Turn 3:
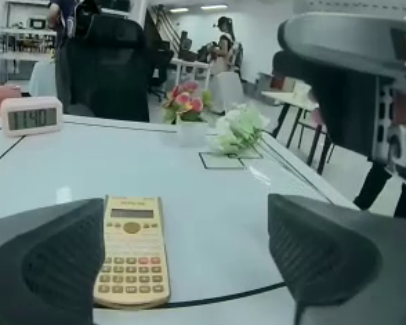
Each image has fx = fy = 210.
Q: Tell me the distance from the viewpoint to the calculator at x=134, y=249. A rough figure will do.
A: 231 mm
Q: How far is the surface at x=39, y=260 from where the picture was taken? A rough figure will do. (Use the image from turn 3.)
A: 42 mm
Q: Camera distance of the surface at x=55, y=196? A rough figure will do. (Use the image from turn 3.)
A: 275 mm
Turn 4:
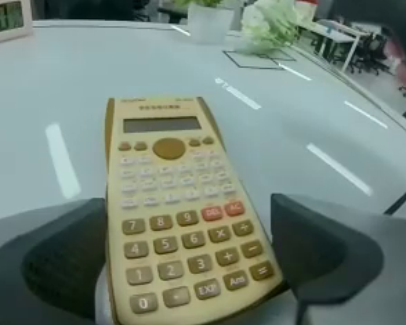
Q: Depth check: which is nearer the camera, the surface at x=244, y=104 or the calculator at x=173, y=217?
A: the calculator at x=173, y=217
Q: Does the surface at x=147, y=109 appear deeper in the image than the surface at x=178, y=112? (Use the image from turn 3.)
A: yes
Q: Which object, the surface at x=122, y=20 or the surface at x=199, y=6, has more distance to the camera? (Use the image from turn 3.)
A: the surface at x=199, y=6
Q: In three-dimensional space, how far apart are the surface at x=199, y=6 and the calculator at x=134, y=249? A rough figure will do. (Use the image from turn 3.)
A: 5803 mm
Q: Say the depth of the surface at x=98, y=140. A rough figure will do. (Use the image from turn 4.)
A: 143 mm
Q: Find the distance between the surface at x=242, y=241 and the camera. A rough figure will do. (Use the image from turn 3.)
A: 288 mm
